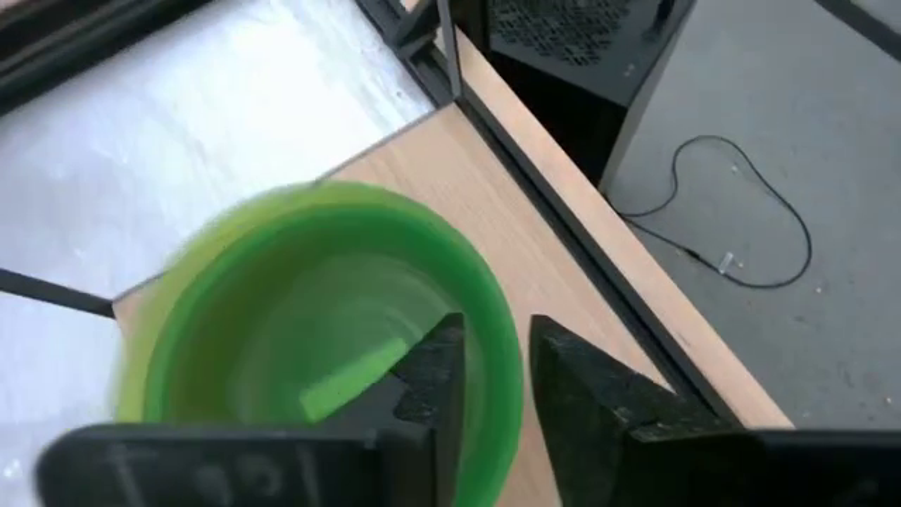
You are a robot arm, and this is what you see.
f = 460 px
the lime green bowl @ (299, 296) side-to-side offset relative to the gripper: left: 0.07 m
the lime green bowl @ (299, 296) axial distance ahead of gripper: 0.05 m
